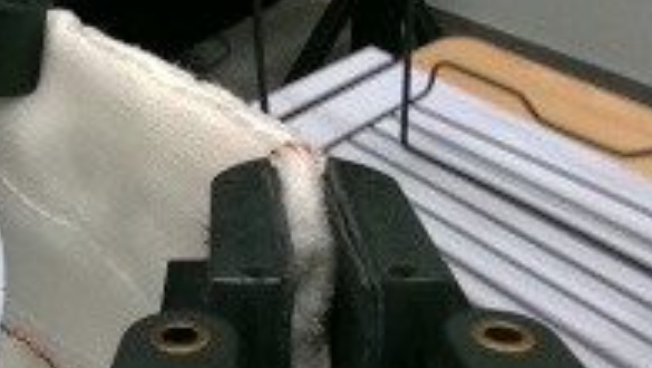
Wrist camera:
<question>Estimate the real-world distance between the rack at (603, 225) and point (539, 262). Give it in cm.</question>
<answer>4.7 centimeters.</answer>
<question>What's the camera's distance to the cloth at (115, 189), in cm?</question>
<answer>16.3 centimeters.</answer>
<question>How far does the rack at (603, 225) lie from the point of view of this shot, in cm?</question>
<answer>39.7 centimeters.</answer>
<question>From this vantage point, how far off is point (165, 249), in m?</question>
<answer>0.157 meters.</answer>
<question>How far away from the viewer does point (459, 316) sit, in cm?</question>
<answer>7.3 centimeters.</answer>
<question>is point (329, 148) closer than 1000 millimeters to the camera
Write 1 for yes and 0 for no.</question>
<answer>1</answer>
